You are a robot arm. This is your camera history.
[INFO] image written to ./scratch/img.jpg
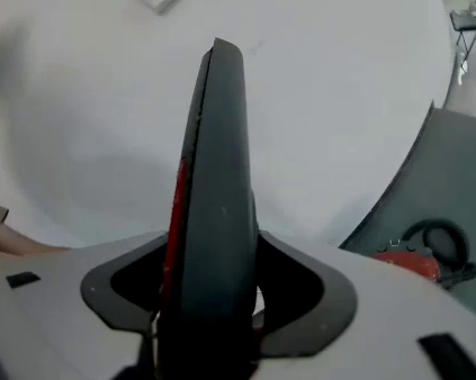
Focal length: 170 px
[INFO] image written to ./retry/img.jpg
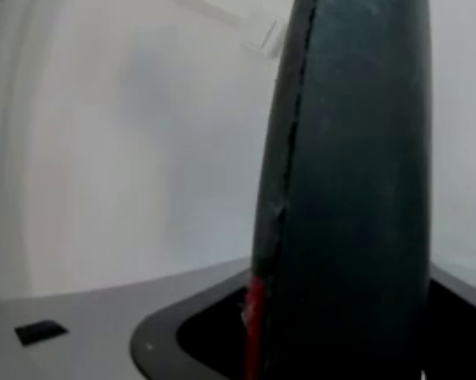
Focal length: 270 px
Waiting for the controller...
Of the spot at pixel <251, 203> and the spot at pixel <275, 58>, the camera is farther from the spot at pixel <251, 203>.
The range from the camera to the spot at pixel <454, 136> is 17.7 inches.
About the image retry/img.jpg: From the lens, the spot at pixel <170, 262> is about 33.7 inches away.
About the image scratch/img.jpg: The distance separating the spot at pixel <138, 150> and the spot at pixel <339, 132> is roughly 25.2 inches.
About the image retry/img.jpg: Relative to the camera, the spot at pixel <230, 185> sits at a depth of 27.3 inches.
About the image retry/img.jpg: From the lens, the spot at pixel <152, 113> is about 28.4 inches away.
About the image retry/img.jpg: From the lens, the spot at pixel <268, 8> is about 20.6 inches away.
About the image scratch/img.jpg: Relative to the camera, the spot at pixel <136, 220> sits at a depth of 18.1 inches.
